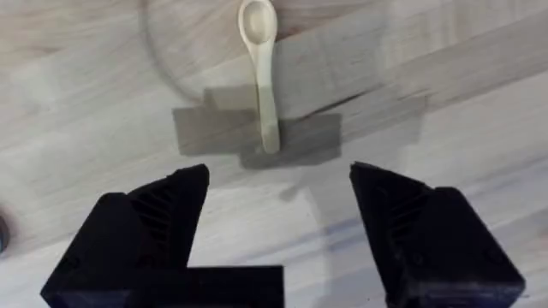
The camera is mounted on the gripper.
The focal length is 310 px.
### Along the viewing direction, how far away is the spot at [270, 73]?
Estimated at 21.9 centimetres.

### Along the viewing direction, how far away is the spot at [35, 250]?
Estimated at 28.1 centimetres.

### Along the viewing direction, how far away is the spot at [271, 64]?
Estimated at 22.0 centimetres.

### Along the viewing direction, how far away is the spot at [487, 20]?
Estimated at 21.5 centimetres.

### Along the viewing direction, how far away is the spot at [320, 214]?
Estimated at 28.2 centimetres.

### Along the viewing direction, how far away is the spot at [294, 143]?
Estimated at 24.8 centimetres.

